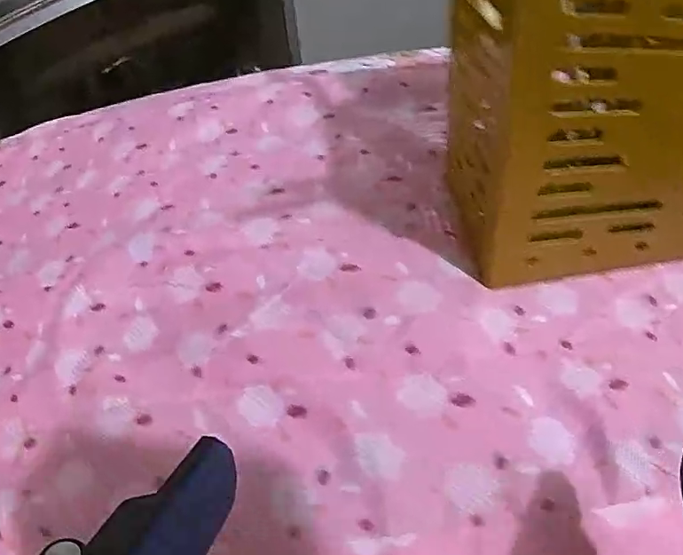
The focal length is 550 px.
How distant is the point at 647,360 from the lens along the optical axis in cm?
16.2

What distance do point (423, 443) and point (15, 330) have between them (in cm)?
17.8

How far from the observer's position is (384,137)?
0.262 m

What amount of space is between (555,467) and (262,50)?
1.057 meters

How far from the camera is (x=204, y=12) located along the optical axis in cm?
88.4

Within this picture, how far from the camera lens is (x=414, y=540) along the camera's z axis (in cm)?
13.6

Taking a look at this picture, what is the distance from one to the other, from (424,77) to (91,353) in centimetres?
22.8

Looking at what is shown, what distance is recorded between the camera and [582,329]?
17.5 cm

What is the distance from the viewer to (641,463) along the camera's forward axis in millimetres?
138

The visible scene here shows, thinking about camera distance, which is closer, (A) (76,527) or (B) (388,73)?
(A) (76,527)

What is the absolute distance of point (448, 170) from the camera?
0.763 ft

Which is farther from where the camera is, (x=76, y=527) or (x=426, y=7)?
(x=426, y=7)

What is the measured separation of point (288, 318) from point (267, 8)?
889 millimetres

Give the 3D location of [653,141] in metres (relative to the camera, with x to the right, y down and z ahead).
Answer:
(0.097, -0.044, 0.149)

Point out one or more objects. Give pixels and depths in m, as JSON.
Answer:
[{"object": "mustard-yellow slotted utensil holder", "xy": [651, 106], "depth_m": 0.139}, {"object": "pink flowered tablecloth", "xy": [278, 301], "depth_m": 0.199}]

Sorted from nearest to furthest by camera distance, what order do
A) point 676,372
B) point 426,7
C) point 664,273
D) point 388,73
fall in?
point 676,372 → point 664,273 → point 388,73 → point 426,7

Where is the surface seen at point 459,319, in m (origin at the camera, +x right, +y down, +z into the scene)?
(0.040, 0.014, 0.183)

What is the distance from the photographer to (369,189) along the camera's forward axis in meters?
0.236
